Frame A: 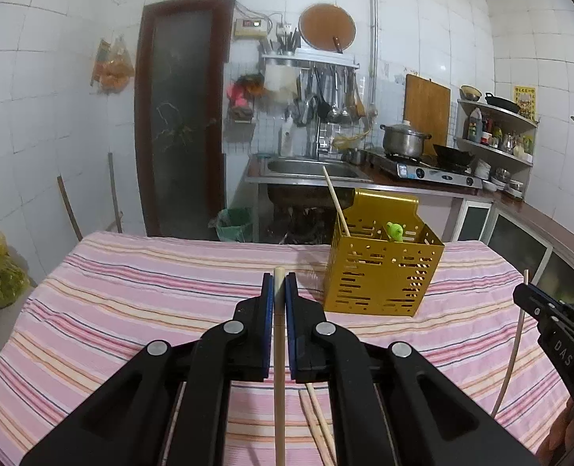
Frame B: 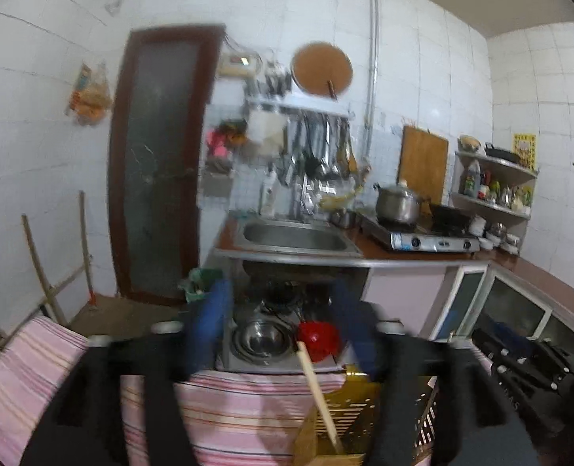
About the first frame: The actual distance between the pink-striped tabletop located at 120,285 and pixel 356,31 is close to 1.79 m.
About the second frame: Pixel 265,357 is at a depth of 1.07 m.
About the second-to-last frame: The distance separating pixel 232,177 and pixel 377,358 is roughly 1.59 m.
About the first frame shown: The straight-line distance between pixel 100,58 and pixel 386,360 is 1.91 m.
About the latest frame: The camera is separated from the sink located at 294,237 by 1.10 m.
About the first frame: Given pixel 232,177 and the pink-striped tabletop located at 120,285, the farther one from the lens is pixel 232,177.
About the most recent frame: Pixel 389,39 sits 1.16 m from the camera.
